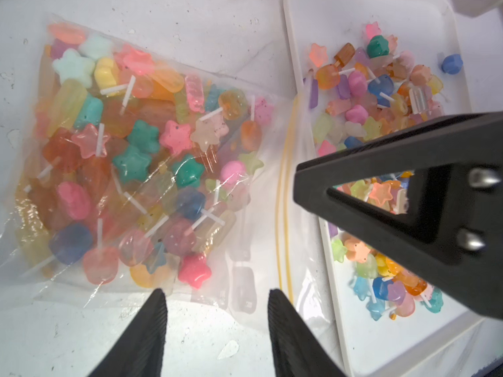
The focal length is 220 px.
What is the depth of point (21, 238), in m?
0.137
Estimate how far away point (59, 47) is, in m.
0.141
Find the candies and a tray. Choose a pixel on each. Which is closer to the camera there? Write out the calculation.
Candies: at (132, 158), depth ≈ 14.8 cm
Tray: at (355, 326), depth ≈ 21.7 cm
Compare the depths: 14.8 < 21.7
Closer: candies
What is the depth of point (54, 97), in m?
0.135
